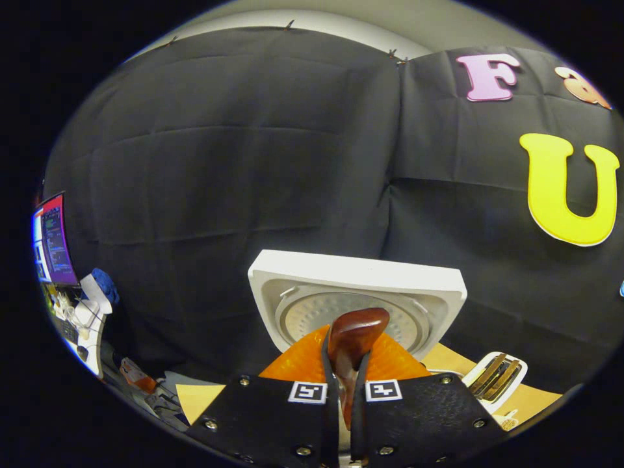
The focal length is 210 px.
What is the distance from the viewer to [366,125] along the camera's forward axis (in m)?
0.624

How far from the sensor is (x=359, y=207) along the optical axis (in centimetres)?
68.9

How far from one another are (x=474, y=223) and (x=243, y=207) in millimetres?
743

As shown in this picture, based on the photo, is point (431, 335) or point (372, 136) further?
point (372, 136)

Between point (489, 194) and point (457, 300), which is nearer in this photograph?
point (457, 300)

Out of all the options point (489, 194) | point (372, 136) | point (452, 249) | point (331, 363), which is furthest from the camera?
point (372, 136)

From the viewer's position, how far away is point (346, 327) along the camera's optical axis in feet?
0.303

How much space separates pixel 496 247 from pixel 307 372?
1.851 feet

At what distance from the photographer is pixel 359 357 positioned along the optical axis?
9.4cm

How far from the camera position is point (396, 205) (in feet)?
2.140

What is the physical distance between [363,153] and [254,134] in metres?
0.400

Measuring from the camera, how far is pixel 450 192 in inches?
19.18

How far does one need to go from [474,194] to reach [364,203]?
36.2cm

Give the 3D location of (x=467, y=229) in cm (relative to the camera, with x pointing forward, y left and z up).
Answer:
(45.5, -42.1, 1.5)

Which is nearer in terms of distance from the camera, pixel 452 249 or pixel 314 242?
pixel 452 249

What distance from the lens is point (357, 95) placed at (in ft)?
2.059

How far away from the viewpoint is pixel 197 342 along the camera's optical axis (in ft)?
2.145

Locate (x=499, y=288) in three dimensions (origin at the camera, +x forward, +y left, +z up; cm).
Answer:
(36.5, -48.5, -16.5)

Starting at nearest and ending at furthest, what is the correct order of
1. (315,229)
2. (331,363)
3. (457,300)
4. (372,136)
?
(331,363), (457,300), (372,136), (315,229)

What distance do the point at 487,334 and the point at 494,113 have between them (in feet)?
2.510

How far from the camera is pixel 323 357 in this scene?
0.098 meters

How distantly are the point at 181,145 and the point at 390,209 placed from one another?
801 mm

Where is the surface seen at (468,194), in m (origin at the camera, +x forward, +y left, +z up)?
(0.446, -0.423, 0.130)
